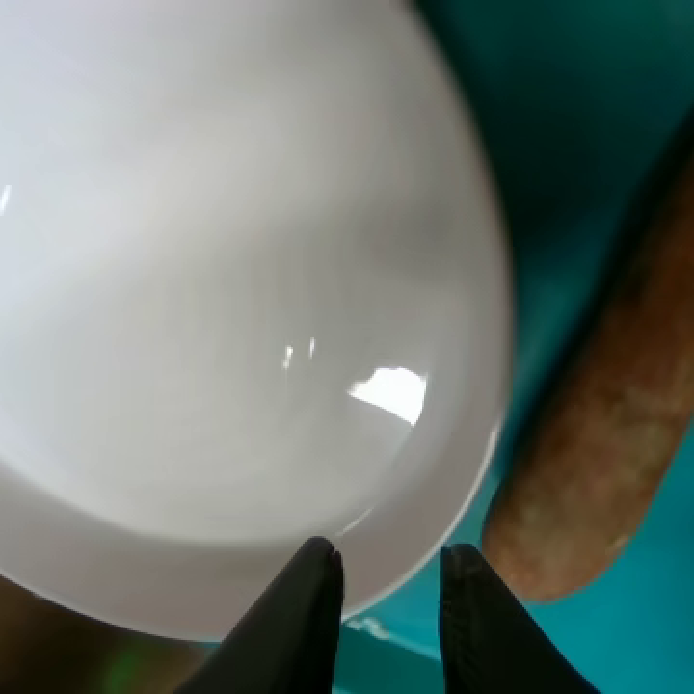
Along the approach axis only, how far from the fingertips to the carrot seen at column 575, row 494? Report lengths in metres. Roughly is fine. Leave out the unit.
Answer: 0.02
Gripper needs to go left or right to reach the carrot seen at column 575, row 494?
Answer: right
